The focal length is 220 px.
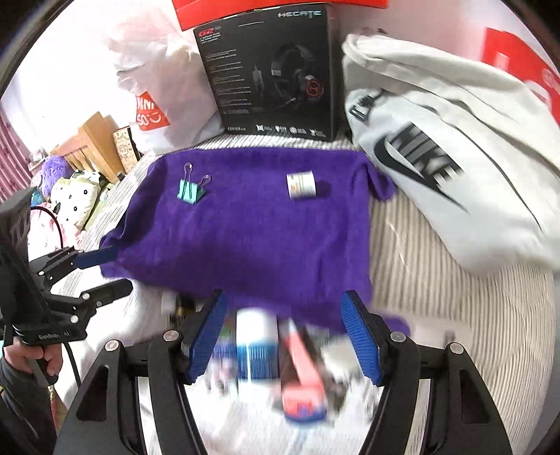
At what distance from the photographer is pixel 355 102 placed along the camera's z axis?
0.253m

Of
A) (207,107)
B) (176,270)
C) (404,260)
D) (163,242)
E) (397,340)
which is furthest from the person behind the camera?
(207,107)

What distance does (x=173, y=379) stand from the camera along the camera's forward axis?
50mm

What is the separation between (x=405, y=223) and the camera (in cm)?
23.1

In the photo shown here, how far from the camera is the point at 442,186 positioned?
170mm

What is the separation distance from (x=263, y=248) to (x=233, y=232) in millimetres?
44

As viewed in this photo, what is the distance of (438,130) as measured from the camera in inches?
6.19

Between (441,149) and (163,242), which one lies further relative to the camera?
(163,242)

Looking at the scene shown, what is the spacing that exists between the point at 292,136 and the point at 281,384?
14.19 inches

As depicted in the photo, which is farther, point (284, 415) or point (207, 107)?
point (207, 107)

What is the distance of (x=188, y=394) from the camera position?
0.157 metres

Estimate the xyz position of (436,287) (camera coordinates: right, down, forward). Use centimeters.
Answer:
(16.3, 5.3, 18.5)

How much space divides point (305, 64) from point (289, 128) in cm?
12.3

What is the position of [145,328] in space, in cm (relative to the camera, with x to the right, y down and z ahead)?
(-16.6, 10.7, 20.0)

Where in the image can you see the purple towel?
(245, 238)

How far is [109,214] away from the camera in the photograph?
0.327 m

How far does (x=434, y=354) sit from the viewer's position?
6.3cm

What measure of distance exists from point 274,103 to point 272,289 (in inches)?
11.10
